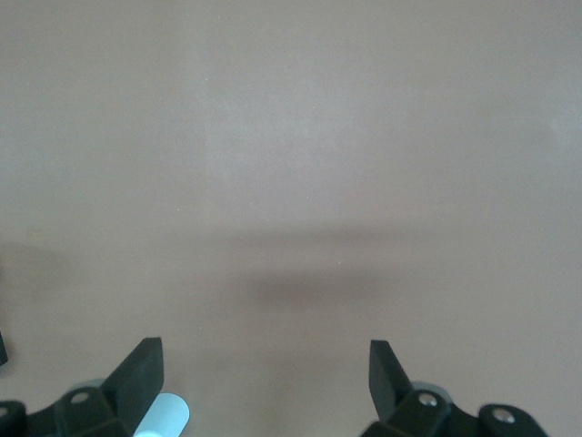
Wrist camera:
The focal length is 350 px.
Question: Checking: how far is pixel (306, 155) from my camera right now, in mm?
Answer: About 548 mm.

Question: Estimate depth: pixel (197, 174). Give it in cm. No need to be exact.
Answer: It's 55 cm away.

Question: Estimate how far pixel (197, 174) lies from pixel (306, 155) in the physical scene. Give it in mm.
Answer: That's roughly 173 mm.

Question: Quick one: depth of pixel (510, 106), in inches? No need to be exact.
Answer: I'd estimate 21 in.

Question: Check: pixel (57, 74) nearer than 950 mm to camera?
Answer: Yep

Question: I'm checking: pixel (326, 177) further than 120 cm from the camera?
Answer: Nope

